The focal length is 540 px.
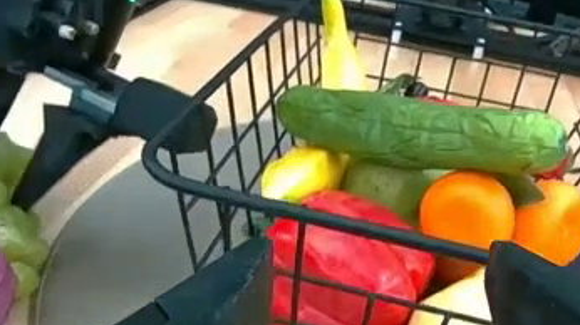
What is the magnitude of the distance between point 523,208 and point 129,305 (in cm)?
20.1

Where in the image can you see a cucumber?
(423,129)

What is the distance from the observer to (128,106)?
0.261 m

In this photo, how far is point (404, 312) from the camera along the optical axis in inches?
9.10

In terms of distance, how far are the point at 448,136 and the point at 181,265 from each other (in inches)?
6.47

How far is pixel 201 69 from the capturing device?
22.30 inches

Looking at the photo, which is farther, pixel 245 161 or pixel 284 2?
pixel 284 2

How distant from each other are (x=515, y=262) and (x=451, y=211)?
164 mm

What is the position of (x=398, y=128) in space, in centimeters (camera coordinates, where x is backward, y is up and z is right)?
(-26.3, 1.7, 5.4)

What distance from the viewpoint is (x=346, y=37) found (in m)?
0.384

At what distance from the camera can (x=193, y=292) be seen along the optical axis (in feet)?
0.264

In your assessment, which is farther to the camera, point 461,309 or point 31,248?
point 31,248

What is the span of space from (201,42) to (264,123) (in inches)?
8.36

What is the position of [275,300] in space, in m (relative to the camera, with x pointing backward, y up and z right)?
(-0.251, -0.064, -0.006)

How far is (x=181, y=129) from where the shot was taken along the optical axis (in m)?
0.231

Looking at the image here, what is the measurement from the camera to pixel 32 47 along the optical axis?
0.824ft

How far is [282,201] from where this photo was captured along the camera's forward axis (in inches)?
6.37

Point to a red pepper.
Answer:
[342, 262]
